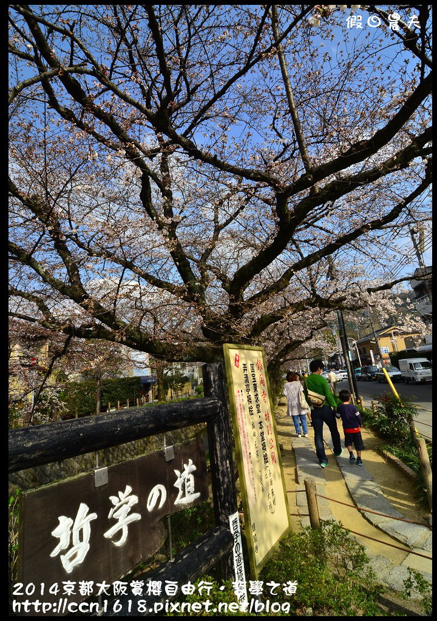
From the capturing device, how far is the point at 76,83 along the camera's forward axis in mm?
4582

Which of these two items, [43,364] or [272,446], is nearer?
[272,446]

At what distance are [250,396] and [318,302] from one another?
18.1 feet

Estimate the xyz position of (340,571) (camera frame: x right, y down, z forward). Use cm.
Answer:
(137, 292, 325)

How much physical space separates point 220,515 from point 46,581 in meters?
1.28

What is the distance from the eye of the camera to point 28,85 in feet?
13.6

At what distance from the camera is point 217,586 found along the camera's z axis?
2.01 metres

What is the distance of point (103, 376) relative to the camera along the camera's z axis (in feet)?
68.5

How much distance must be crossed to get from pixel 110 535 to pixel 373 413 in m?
12.1

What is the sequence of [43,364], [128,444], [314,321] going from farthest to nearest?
[314,321]
[128,444]
[43,364]

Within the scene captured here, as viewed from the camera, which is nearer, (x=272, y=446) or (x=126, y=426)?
(x=126, y=426)

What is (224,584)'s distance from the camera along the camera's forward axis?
2.11m

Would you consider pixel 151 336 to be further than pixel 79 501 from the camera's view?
Yes

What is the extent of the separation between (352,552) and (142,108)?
22.7ft

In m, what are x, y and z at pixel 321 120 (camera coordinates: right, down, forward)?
(1.98, -3.64, 5.58)

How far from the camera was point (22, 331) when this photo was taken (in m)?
8.00

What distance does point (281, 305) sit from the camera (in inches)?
408

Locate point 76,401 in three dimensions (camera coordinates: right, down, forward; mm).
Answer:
(-9362, 5969, 19156)

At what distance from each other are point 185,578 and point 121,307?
475 centimetres

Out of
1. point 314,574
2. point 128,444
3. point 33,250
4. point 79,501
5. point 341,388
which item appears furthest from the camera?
point 341,388

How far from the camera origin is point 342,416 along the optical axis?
699 centimetres

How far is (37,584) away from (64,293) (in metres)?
5.49

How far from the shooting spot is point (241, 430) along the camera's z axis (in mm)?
2758
